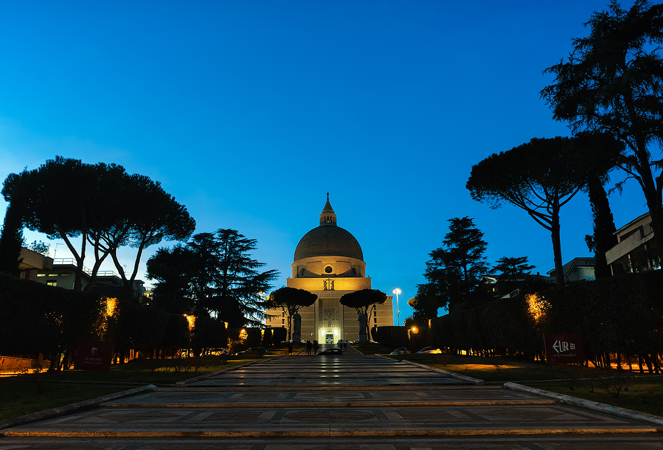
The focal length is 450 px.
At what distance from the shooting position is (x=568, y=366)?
639 inches

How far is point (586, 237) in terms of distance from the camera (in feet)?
135

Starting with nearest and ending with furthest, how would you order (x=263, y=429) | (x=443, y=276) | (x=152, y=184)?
(x=263, y=429) → (x=152, y=184) → (x=443, y=276)

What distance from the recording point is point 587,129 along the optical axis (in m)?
18.7

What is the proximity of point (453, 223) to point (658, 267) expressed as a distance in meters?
18.8

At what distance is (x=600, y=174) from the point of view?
2413cm

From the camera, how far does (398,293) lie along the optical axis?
57.3 metres

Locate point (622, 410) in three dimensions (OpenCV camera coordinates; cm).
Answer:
(458, 292, 699)

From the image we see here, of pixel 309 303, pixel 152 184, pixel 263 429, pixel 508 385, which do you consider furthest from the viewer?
pixel 309 303

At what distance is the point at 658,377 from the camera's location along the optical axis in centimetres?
1133

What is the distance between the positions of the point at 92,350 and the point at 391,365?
48.9 ft

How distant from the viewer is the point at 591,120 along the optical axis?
18.5 meters

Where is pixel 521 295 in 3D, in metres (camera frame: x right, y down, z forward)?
(9.40, 3.54, 22.22)

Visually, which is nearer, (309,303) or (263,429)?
(263,429)

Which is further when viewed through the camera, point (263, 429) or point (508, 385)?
point (508, 385)

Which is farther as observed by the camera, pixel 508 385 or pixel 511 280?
pixel 511 280

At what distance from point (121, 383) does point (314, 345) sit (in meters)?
35.8

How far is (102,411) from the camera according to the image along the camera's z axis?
8.01 m

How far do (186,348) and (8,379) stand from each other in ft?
68.2

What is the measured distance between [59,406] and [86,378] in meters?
6.89

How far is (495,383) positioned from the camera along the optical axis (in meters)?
12.7

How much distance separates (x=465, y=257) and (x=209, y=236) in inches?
1059

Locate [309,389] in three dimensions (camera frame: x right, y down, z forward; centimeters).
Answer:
(-59, 434, 1154)
